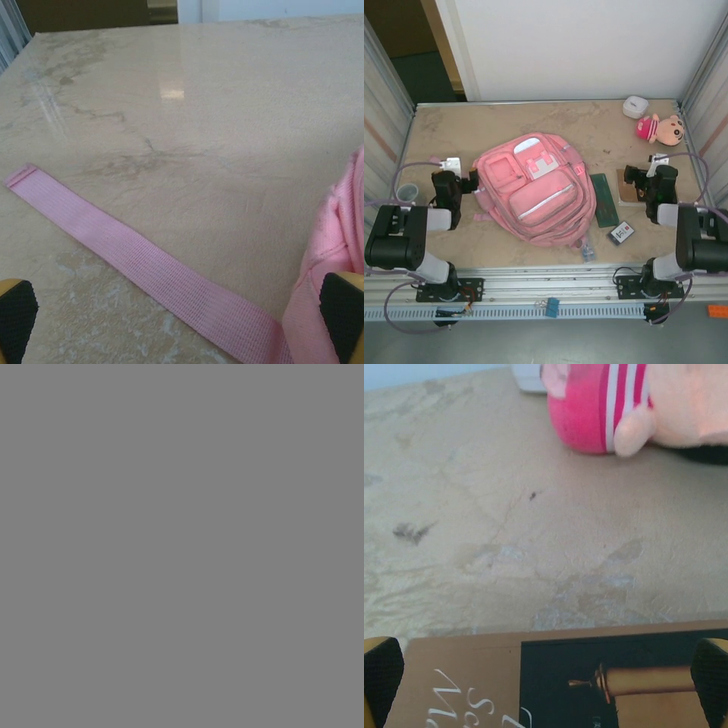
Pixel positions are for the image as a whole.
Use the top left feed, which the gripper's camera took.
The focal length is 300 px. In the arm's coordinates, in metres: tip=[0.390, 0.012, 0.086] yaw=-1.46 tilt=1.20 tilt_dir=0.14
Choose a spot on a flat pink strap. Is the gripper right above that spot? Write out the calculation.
Flat pink strap: pixel (137, 258)
Spot straight below the gripper: (186, 345)
Gap right in the image ~ -0.028 m
Gap up in the image ~ 0.047 m
Image right, in the arm's axes = (cos(yaw), sin(yaw)) = (cos(-1.46), sin(-1.46)) = (0.111, -0.994)
Image up, in the arm's axes = (-sin(yaw), cos(yaw)) = (0.994, 0.111)
Move = gap right * image right + gap up * image up = -0.028 * (0.111, -0.994) + 0.047 * (0.994, 0.111) = (0.044, 0.033) m
Target = tip + move = (0.390, 0.012) + (0.044, 0.033) = (0.434, 0.045) m
Length of the move = sqrt(0.044**2 + 0.033**2) = 0.055 m
Lined up (within 0.02 m)? 0.055 >= 0.02, so no
